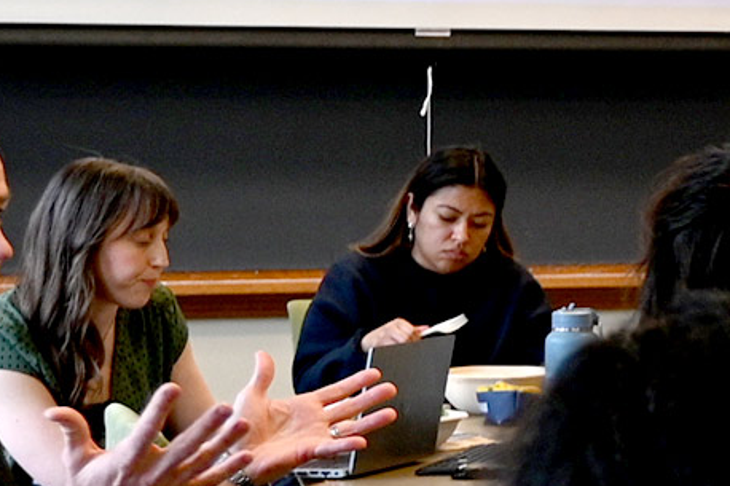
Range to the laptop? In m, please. Approx. 4.92 m
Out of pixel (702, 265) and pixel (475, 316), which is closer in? Pixel (702, 265)
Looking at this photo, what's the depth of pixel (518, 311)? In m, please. Approx. 6.33 m
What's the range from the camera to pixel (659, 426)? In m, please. Approx. 2.36 m
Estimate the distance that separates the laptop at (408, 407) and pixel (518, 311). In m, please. Approx. 1.46 m
